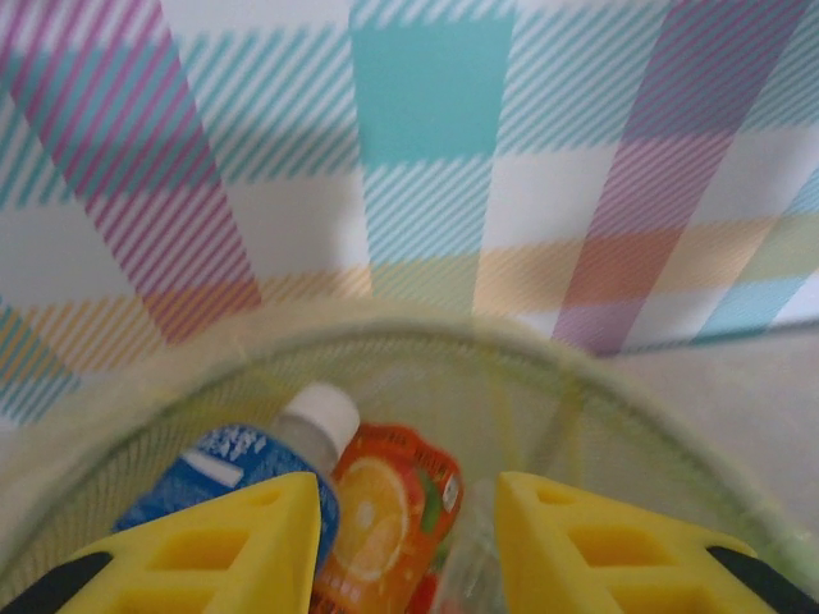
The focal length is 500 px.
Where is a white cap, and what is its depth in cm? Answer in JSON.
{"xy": [323, 403], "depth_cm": 20.7}
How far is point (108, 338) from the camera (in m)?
0.403
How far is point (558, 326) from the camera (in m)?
0.495
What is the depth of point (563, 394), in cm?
20.2
